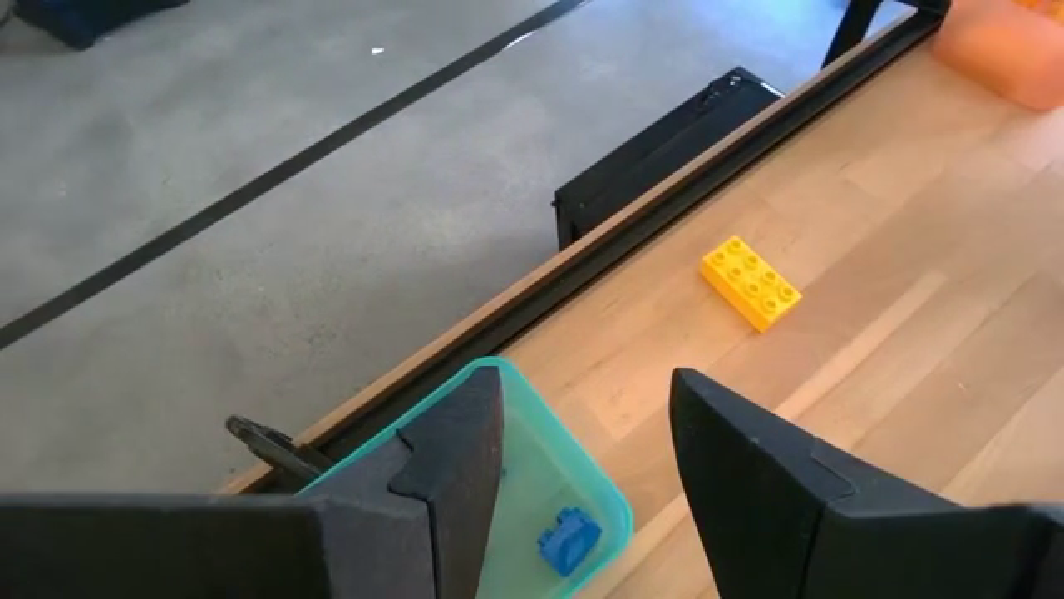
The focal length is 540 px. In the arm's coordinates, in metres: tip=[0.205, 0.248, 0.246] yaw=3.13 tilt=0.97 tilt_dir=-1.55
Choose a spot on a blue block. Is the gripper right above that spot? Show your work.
Blue block: pixel (567, 538)
Spot straight below the gripper: (576, 572)
Error right in the picture ≈ -0.004 m
Error up in the picture ≈ 0.015 m
Picture right, in the arm's axes = (cos(yaw), sin(yaw)) = (cos(3.13), sin(3.13)) = (-1.000, 0.012)
Picture up, in the arm's axes = (-sin(yaw), cos(yaw)) = (-0.012, -1.000)
Move = error right · picture right + error up · picture up = -0.004 · (-1.000, 0.012) + 0.015 · (-0.012, -1.000) = (0.004, -0.015) m
Goal = tip + move = (0.205, 0.248) + (0.004, -0.015) = (0.209, 0.233) m
Length of the move = √(0.004² + (-0.015)²) = 0.016 m
Lined up (within 0.02 m)? 0.016 < 0.02, so yes
